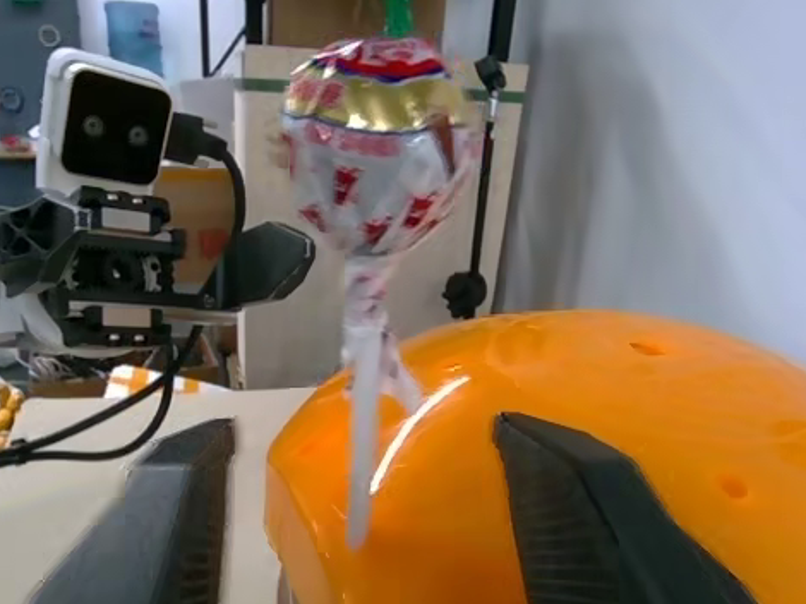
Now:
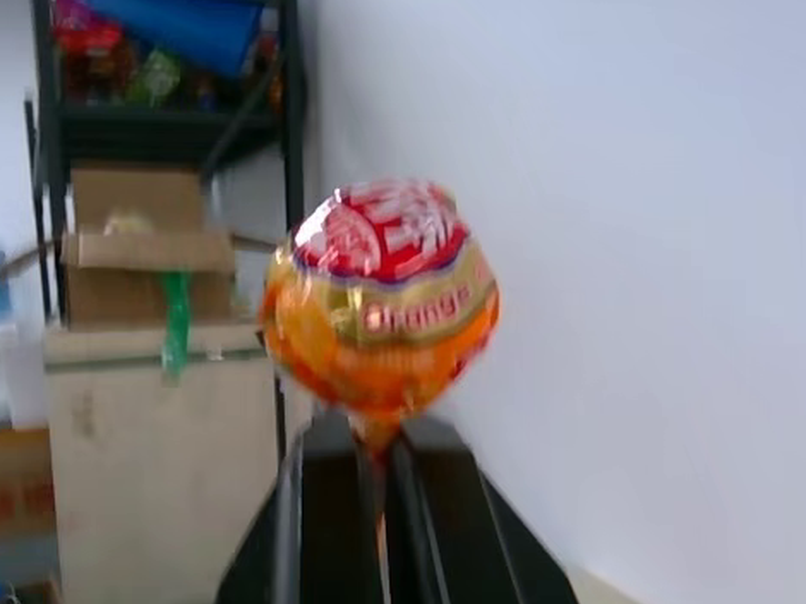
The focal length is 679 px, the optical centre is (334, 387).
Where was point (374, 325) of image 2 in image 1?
moved
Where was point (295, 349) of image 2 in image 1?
moved
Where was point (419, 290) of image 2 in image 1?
moved
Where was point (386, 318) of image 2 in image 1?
moved
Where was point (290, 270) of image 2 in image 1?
moved
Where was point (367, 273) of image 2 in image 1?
moved
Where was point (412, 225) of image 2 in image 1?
moved
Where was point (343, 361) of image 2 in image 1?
moved
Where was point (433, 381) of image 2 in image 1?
moved
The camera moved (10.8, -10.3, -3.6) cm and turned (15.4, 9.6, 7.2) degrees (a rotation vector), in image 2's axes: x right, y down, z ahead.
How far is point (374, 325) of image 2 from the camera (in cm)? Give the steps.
Match in image 1: it moved, so can't triangulate
Estimated depth ≈ 8.3 cm
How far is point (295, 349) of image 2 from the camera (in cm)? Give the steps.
Match in image 1: it moved, so can't triangulate
Estimated depth ≈ 8.9 cm
